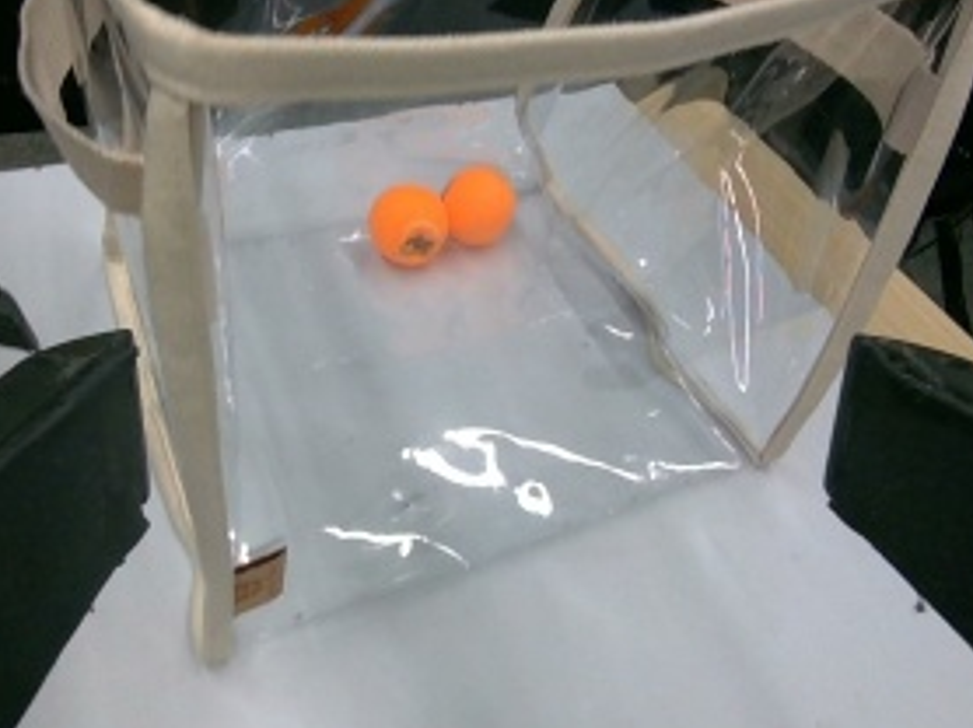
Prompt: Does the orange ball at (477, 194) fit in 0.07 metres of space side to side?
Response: yep

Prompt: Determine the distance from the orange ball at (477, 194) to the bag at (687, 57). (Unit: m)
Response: 0.233

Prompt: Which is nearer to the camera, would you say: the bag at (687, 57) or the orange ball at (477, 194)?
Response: bag

